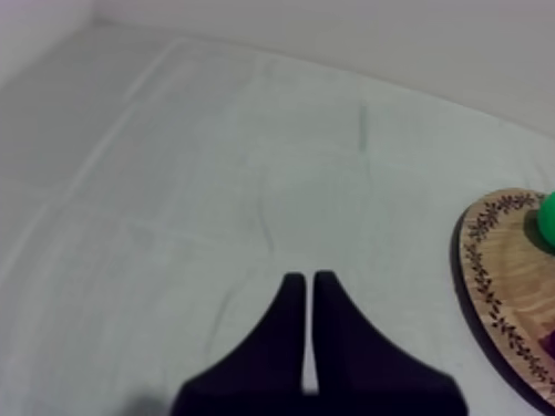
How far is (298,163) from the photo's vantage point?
44.8 centimetres

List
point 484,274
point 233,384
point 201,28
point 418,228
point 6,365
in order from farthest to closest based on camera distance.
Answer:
point 201,28 > point 418,228 > point 484,274 > point 6,365 > point 233,384

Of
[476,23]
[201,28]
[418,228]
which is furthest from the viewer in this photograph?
[201,28]

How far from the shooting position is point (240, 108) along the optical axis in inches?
19.67

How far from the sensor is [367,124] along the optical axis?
1.734ft

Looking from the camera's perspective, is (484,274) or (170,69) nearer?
(484,274)

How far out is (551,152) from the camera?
0.59 meters

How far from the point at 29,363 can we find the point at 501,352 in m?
0.37

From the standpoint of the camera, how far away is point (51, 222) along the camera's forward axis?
0.34 metres

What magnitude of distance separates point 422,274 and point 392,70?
37.1 centimetres

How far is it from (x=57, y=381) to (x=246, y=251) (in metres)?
0.19

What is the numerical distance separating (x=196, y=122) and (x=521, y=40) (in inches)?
19.14

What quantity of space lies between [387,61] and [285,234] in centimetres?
37.1

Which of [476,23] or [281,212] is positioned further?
[476,23]

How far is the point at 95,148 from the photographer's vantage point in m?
0.41

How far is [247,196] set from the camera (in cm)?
40.3

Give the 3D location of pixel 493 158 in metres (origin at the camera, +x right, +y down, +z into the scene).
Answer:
(0.295, -0.069, 0.532)

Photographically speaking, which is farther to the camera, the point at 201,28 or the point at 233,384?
the point at 201,28

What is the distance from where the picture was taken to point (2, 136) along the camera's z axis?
40.1cm

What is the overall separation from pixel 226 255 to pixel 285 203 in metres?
0.08

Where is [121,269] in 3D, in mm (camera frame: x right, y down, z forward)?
(-125, 49, 325)

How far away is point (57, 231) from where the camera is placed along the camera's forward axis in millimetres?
338

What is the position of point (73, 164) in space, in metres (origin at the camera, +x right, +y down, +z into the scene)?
(-0.205, -0.044, 0.394)
